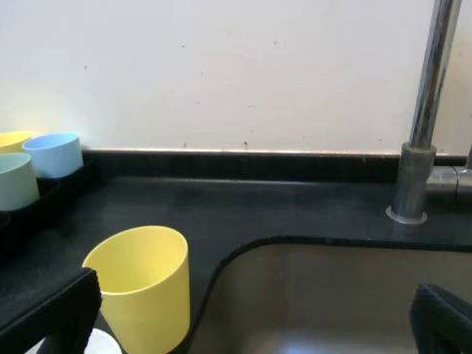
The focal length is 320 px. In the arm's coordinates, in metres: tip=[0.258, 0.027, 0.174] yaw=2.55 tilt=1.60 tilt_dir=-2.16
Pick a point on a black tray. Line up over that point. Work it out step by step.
Black tray: pixel (6, 227)
Where the gripper would land: below the image
Error right in the image ≈ -0.299 m
Error up in the image ≈ 0.224 m
Image right, in the arm's axes = (cos(yaw), sin(yaw)) = (cos(2.55), sin(2.55)) = (-0.830, 0.558)
Image up, in the arm's axes = (-sin(yaw), cos(yaw)) = (-0.558, -0.830)
Move = error right * image right + error up * image up = -0.299 * (-0.830, 0.558) + 0.224 * (-0.558, -0.830) = (0.123, -0.353) m
Goal = tip + move = (0.258, 0.027) + (0.123, -0.353) = (0.381, -0.326) m
Length of the move = sqrt(0.123^2 + (-0.353)^2) = 0.374 m
Lined up already (within 0.02 m)? 0.374 >= 0.02, so no
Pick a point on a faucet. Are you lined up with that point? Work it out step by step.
Faucet: pixel (421, 178)
Where the gripper would land: below the image
Error right in the image ≈ 0.182 m
Error up in the image ≈ 0.272 m
Image right, in the arm's axes = (cos(yaw), sin(yaw)) = (cos(2.55), sin(2.55)) = (-0.830, 0.558)
Image up, in the arm's axes = (-sin(yaw), cos(yaw)) = (-0.558, -0.830)
Move = error right * image right + error up * image up = 0.182 * (-0.830, 0.558) + 0.272 * (-0.558, -0.830) = (-0.303, -0.124) m
Goal = tip + move = (0.258, 0.027) + (-0.303, -0.124) = (-0.045, -0.097) m
Length of the move = sqrt((-0.303)^2 + (-0.124)^2) = 0.327 m
Lined up (within 0.02 m)? 0.327 >= 0.02, so no
